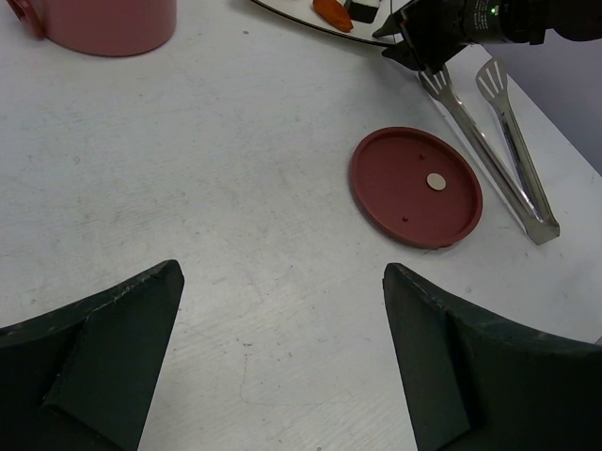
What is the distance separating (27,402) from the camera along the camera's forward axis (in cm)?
6.6

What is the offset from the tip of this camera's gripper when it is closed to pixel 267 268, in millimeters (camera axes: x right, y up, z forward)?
(-16, -16, 157)

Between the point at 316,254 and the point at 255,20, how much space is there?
0.315m

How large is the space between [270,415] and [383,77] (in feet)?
1.349

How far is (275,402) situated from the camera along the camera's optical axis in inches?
10.25

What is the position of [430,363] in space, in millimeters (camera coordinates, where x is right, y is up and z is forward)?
(37, -36, 98)

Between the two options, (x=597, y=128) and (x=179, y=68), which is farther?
(x=597, y=128)

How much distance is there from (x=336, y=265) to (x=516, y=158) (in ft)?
0.953

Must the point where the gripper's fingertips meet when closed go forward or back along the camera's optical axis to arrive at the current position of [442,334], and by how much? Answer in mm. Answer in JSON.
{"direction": "back", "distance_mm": 59}

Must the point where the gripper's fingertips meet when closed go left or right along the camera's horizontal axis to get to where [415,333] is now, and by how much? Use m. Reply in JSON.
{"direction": "right", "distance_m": 0.042}

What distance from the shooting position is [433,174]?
397mm

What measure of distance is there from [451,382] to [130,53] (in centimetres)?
40.4

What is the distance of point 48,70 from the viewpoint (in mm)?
334

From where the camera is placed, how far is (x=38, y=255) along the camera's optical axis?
0.261 meters

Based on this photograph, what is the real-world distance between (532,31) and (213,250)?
31.7 centimetres

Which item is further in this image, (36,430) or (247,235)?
(247,235)

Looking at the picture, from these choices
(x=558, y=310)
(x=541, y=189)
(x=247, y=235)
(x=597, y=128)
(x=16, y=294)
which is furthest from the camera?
(x=597, y=128)

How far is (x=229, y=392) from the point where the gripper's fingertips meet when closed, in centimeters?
14.9

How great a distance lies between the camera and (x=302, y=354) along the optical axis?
282mm

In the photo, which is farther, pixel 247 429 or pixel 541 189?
pixel 541 189

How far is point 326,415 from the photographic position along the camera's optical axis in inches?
10.48

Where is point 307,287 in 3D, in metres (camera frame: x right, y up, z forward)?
(0.011, -0.049, 0.308)

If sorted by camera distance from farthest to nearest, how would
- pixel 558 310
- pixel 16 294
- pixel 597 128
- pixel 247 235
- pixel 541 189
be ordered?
pixel 597 128, pixel 541 189, pixel 558 310, pixel 247 235, pixel 16 294

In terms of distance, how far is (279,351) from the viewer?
27.8cm

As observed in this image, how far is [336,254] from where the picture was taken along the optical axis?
0.331m

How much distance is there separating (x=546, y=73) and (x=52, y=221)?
683mm

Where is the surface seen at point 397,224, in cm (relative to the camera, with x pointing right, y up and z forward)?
(10.1, 0.5, 36.1)
